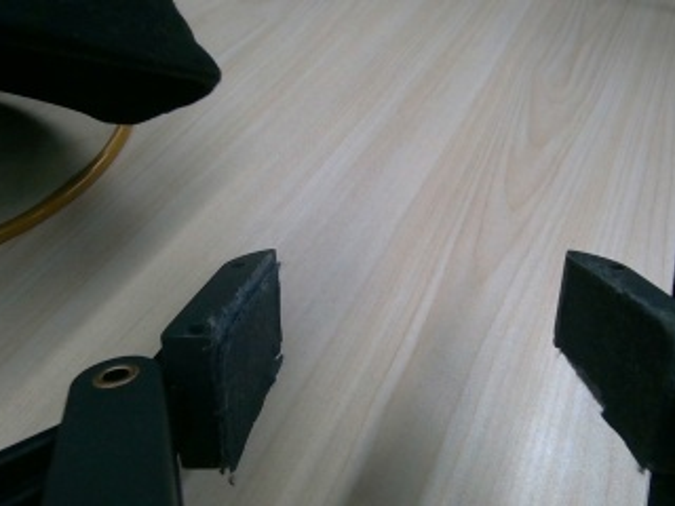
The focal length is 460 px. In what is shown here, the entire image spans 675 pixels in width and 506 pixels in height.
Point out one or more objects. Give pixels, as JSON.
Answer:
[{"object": "ring", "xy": [47, 201]}]

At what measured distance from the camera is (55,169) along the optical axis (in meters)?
0.19

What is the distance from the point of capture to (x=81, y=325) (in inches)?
6.17

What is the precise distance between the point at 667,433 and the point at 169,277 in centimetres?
15.1

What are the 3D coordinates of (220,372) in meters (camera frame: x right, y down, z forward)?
(-0.018, 0.018, 0.073)

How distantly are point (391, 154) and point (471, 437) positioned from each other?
0.12 metres

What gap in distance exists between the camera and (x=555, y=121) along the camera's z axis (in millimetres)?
219

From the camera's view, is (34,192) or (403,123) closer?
(34,192)

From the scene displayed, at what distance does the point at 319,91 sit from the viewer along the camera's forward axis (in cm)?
22.5

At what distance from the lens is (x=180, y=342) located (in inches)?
2.80

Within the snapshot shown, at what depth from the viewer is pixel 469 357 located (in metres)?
0.15

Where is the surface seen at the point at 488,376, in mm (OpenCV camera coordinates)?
(50, 41, 148)

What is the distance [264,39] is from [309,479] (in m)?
0.22

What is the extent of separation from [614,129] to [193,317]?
0.23 m

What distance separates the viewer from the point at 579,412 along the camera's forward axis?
14.1 cm

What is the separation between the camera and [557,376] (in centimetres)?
14.8

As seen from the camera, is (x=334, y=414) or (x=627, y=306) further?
(x=334, y=414)

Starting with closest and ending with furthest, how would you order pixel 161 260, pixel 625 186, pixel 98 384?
pixel 98 384 < pixel 161 260 < pixel 625 186
